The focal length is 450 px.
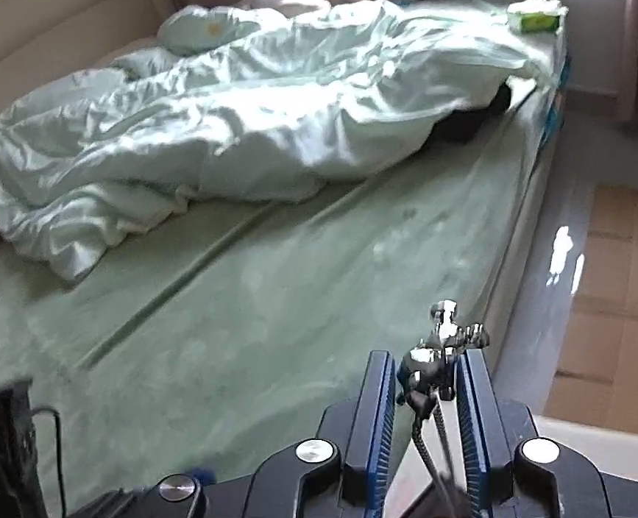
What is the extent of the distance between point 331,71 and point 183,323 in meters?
0.711

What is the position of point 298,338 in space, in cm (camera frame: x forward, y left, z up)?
(49.8, 2.4, -8.8)

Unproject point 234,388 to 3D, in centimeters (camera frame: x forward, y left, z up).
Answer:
(47.2, 9.5, -13.7)

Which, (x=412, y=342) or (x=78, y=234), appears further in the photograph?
(x=78, y=234)

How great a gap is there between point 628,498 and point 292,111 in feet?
2.463

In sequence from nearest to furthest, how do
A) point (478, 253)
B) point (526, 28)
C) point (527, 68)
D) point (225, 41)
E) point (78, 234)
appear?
point (478, 253) < point (527, 68) < point (78, 234) < point (526, 28) < point (225, 41)

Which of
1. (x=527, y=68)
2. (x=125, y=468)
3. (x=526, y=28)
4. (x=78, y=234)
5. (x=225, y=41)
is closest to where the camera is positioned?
(x=125, y=468)

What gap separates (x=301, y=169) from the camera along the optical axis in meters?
0.673

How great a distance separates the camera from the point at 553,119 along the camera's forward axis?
93.9 cm

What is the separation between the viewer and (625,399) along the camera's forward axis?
0.699 m

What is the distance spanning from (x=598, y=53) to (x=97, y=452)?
5.679ft

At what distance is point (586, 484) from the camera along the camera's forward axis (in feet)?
0.189

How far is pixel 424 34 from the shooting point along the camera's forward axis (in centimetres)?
82.1

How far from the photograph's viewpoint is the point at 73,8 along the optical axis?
1.700m

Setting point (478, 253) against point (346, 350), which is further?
point (478, 253)

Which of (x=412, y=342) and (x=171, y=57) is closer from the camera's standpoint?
(x=412, y=342)

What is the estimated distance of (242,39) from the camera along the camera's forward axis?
3.676ft

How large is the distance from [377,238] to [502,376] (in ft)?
1.543

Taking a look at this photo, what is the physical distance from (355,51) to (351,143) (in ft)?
1.589

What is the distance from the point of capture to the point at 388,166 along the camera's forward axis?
681 millimetres

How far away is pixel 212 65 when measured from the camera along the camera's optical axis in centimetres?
107.6

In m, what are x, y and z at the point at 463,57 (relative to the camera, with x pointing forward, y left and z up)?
(0.674, -0.227, 0.337)

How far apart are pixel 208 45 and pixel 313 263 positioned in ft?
3.304
